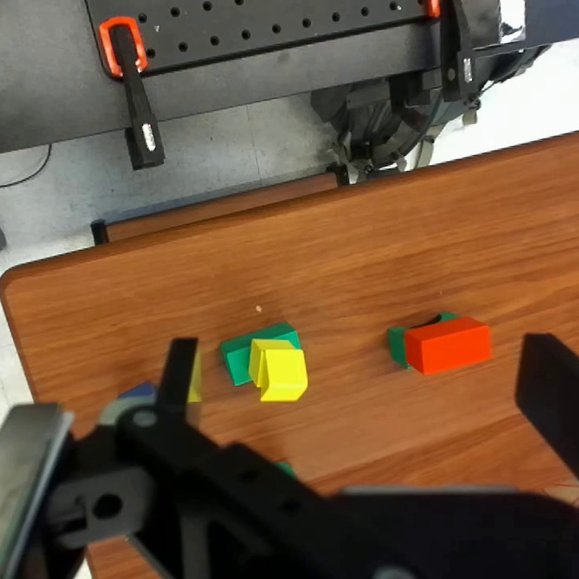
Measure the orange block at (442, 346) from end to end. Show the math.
Actual size ≈ 7.2 cm
Edges: (406, 355), (490, 335)
Apparent size = √((490 - 406)² + (355 - 335)²) = 86 px
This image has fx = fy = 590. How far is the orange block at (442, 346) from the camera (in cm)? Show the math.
Distance from the camera = focal length × actual size / apparent size = 590 × 7.2 / 86 = 49.4 cm
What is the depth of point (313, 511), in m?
0.081
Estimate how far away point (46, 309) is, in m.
0.464
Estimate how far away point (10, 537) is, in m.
0.083
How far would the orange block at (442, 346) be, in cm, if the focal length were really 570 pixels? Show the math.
Distance from the camera = focal length × actual size / apparent size = 570 × 7.2 / 86 = 47.7 cm
